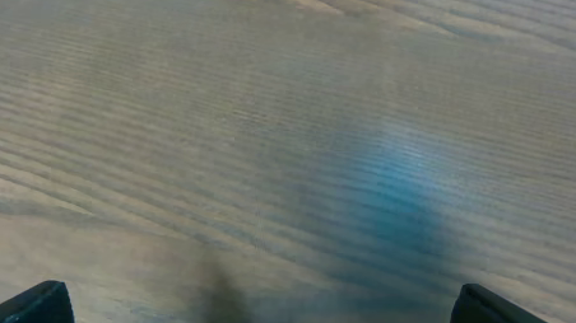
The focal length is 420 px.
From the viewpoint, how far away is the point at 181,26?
0.269 metres

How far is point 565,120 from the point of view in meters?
0.247

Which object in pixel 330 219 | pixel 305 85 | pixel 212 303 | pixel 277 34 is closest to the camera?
pixel 212 303

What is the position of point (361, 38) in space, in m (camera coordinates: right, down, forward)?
(0.047, -0.080, 0.271)

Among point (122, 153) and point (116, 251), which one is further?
point (122, 153)

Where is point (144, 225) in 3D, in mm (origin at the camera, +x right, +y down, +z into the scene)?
(-70, 31, 196)

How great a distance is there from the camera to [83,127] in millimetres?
223

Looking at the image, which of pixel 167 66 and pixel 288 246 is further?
pixel 167 66

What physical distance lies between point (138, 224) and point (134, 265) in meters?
0.020

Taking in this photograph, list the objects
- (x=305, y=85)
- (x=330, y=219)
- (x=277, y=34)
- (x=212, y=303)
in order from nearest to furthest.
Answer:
(x=212, y=303) < (x=330, y=219) < (x=305, y=85) < (x=277, y=34)

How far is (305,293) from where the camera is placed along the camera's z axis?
185 millimetres

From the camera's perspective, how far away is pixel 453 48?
0.271 meters

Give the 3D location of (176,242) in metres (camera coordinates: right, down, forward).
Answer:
(-0.053, 0.038, 0.193)

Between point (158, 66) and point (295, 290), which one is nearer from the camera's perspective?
point (295, 290)

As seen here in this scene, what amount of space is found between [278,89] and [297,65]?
0.076 ft

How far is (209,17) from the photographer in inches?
10.82

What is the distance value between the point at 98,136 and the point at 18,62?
84 mm

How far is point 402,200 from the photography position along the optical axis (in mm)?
213

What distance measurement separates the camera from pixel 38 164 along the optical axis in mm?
209

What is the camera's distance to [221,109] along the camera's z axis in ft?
0.772

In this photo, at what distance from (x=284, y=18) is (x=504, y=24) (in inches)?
5.80

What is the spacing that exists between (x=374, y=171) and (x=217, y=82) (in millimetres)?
105

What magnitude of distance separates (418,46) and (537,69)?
0.240 ft
